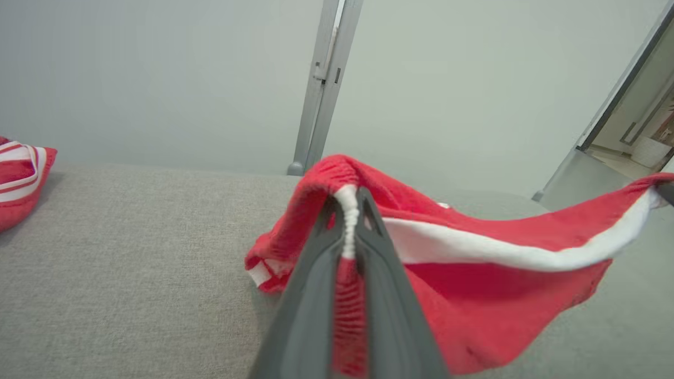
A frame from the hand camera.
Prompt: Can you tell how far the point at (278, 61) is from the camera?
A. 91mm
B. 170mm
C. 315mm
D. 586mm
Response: D.

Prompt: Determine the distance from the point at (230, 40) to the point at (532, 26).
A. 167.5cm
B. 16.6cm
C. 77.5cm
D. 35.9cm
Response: C.

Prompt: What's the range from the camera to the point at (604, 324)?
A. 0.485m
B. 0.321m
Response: B.

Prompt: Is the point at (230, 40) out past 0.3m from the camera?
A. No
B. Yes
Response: B.

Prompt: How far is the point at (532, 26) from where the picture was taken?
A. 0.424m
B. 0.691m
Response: B.

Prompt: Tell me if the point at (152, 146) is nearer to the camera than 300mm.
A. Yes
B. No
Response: B.

